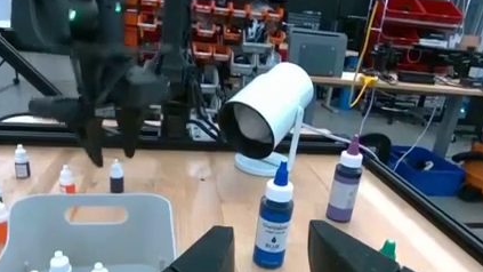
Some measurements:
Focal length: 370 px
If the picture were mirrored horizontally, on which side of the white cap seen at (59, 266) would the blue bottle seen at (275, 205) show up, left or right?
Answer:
left
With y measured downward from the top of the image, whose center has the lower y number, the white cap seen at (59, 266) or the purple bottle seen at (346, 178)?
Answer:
the purple bottle
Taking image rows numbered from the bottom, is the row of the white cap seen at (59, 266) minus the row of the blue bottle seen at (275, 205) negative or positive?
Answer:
negative
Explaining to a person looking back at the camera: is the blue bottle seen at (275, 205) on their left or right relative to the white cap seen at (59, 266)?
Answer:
left
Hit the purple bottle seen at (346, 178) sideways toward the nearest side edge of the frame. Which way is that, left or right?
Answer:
right
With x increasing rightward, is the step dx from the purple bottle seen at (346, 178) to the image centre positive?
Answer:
no
